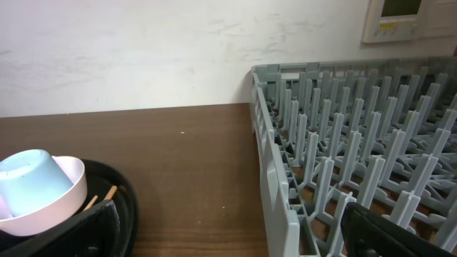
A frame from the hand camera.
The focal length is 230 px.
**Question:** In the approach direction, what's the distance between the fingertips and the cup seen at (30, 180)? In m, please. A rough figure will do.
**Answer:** 0.15

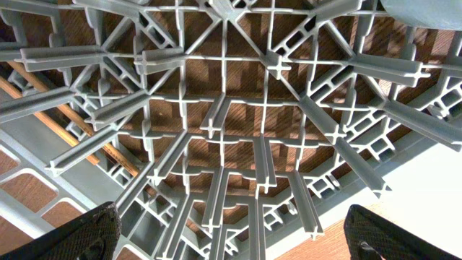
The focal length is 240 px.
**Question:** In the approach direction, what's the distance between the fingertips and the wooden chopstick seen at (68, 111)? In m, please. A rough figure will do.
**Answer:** 0.14

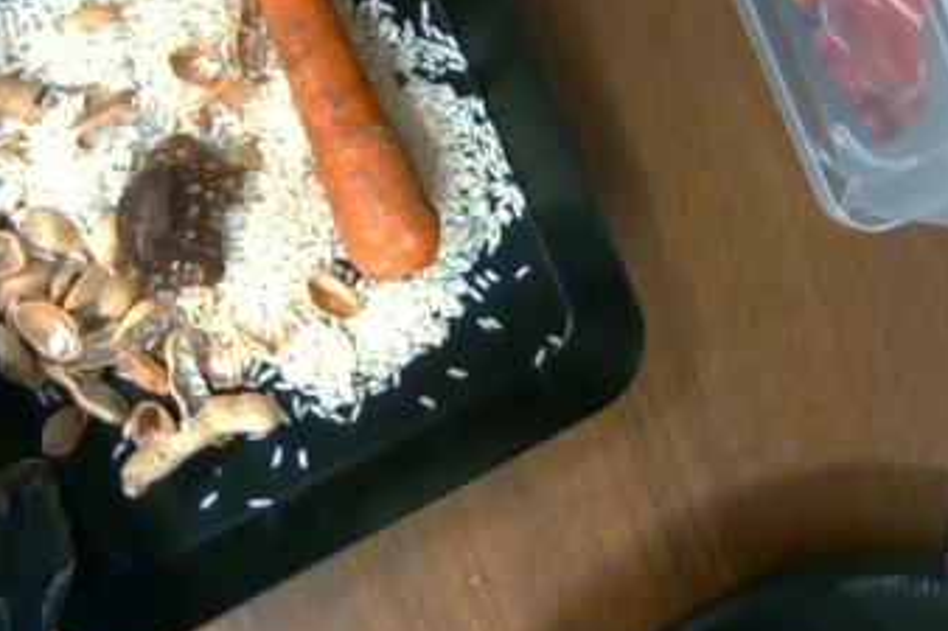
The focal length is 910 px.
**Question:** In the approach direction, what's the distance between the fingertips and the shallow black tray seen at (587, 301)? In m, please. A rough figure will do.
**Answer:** 0.20

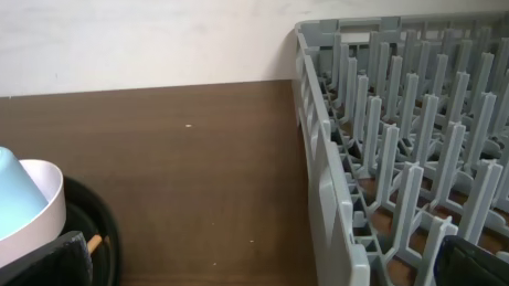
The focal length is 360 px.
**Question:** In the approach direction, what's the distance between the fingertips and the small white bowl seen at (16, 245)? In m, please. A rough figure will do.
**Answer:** 0.15

